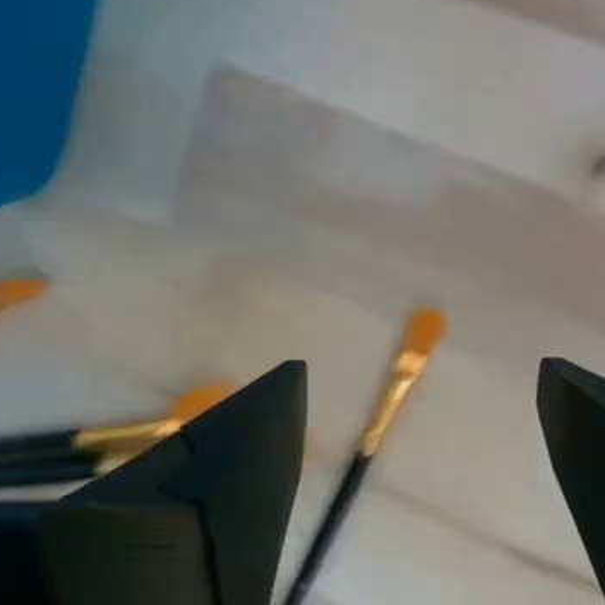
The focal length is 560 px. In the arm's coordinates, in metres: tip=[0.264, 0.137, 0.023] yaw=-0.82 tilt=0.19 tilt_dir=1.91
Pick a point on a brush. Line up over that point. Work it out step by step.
Brush: pixel (425, 331)
Going straight down, the gripper lands at: (448, 325)
Error right in the image ≈ -0.006 m
Error up in the image ≈ -0.002 m
Image right, in the arm's axes = (cos(yaw), sin(yaw)) = (cos(-0.82), sin(-0.82)) = (0.682, -0.731)
Image up, in the arm's axes = (-sin(yaw), cos(yaw)) = (0.731, 0.682)
Move = error right × image right + error up × image up = -0.006 × (0.682, -0.731) + (-0.002) × (0.731, 0.682) = (-0.006, 0.003) m
Target = tip + move = (0.264, 0.137) + (-0.006, 0.003) = (0.258, 0.140) m
Distance to move = √((-0.006)² + 0.003²) = 0.007 m
Lined up before moving (within 0.02 m)? 0.007 < 0.02, so yes
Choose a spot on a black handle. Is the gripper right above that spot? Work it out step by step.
Black handle: pixel (345, 494)
Going straight down, the gripper lands at: (448, 325)
Error right in the image ≈ -0.027 m
Error up in the image ≈ -0.053 m
Image right, in the arm's axes = (cos(yaw), sin(yaw)) = (cos(-0.82), sin(-0.82)) = (0.682, -0.731)
Image up, in the arm's axes = (-sin(yaw), cos(yaw)) = (0.731, 0.682)
Move = error right × image right + error up × image up = -0.027 × (0.682, -0.731) + (-0.053) × (0.731, 0.682) = (-0.057, -0.016) m
Target = tip + move = (0.264, 0.137) + (-0.057, -0.016) = (0.207, 0.121) m
Distance to move = √((-0.057)² + (-0.016)²) = 0.059 m
Lined up (within 0.02 m)? 0.059 ≥ 0.02, so no
